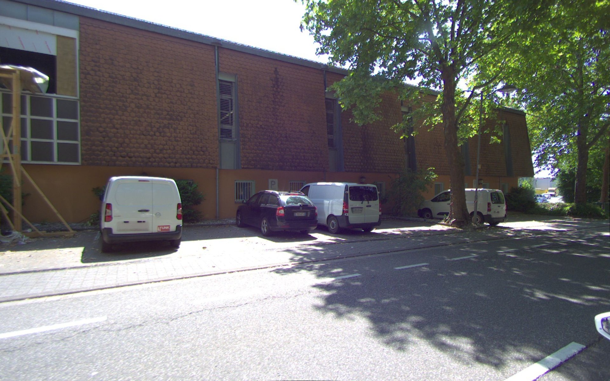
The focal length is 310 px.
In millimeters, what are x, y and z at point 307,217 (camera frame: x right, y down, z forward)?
(-2, 801, 10304)

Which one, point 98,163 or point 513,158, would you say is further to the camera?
point 513,158

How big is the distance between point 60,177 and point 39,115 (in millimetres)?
2069

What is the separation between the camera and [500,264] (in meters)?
6.77

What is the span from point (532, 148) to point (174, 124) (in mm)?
33317

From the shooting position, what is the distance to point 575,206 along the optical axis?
2265cm

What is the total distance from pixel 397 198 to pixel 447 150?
14.8ft

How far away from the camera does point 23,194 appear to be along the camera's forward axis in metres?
10.6

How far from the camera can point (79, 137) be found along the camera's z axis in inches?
421

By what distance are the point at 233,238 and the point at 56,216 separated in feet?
17.2

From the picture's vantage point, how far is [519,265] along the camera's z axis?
6.73 meters

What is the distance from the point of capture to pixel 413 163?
19.4 metres

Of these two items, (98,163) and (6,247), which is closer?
(6,247)

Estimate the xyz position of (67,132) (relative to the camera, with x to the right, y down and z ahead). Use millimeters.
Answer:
(-8392, -2022, 10952)

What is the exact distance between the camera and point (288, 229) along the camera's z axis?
9867 mm

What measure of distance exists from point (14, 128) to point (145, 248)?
17.1ft

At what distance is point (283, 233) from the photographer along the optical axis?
11.1 m

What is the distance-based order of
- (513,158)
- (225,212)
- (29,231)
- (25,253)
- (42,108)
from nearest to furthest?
(25,253) < (29,231) < (42,108) < (225,212) < (513,158)

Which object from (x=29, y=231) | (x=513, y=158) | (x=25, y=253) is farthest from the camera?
(x=513, y=158)

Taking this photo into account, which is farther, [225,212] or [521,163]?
[521,163]

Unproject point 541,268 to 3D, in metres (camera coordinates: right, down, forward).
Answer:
(4.81, 1.49, 6.44)

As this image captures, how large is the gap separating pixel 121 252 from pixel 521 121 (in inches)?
1207

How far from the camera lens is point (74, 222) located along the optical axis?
11288 millimetres
